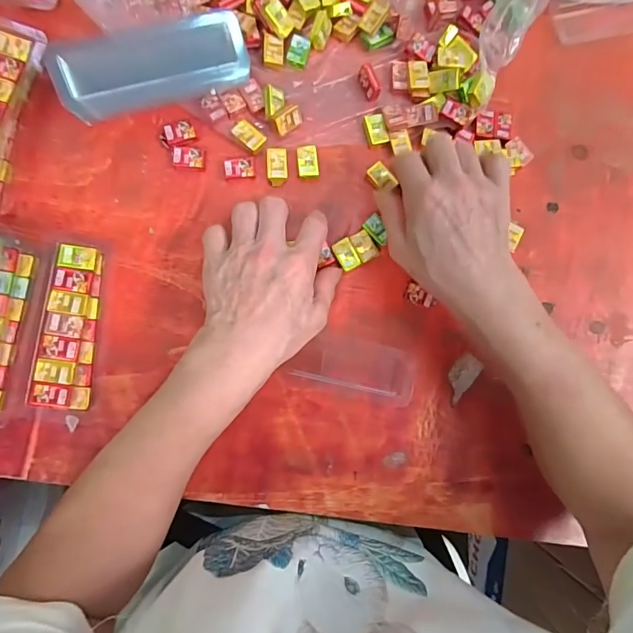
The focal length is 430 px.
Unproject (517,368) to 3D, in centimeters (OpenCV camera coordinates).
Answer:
(14.0, 3.7, 29.6)

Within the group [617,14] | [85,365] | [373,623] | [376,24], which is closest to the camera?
[373,623]

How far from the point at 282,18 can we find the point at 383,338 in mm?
279

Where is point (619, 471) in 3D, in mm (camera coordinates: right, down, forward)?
(199, 102, 275)

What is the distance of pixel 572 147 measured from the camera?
0.403m

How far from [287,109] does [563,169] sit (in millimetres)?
258

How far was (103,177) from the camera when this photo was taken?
361 millimetres

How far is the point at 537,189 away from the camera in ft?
1.293

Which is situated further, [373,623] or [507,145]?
[507,145]

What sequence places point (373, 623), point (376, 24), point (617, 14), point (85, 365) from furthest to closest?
1. point (617, 14)
2. point (376, 24)
3. point (85, 365)
4. point (373, 623)

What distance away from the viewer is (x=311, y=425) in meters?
0.354

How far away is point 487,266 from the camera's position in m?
0.294

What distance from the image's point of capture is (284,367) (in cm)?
35.5

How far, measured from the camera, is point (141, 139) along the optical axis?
0.367m

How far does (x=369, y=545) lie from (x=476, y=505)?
104 millimetres

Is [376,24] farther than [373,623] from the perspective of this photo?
Yes

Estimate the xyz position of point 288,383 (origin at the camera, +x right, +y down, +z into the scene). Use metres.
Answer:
(-0.022, 0.055, 0.355)

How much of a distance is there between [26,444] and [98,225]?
17.6cm

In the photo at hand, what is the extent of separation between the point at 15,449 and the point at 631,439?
0.440m

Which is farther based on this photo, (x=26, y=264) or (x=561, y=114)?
(x=561, y=114)

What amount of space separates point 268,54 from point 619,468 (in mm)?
415

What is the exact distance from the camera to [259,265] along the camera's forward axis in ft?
0.978

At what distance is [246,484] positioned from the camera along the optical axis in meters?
0.346
